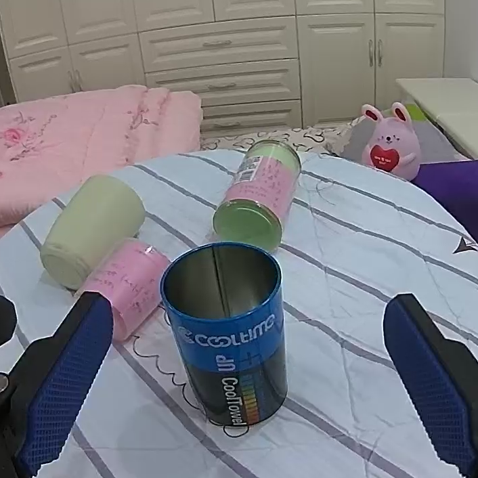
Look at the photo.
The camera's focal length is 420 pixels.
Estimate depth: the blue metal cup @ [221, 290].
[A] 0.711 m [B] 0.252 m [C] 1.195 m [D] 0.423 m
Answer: B
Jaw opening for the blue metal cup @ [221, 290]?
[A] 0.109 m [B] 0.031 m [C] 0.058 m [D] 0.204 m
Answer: C
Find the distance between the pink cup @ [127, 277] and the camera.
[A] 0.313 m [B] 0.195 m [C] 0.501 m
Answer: A
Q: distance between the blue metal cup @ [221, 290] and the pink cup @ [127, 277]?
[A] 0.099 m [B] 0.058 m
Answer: A
